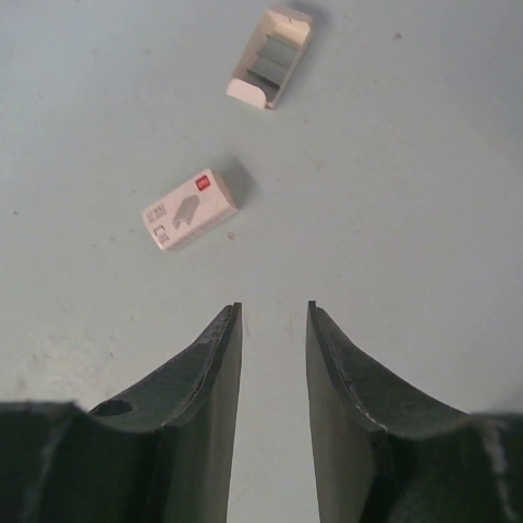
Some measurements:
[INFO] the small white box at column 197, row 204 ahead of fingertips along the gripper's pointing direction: 12.9 centimeters
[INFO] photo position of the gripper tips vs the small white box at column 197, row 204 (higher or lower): lower
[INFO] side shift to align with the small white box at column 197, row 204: left 4.7 centimeters
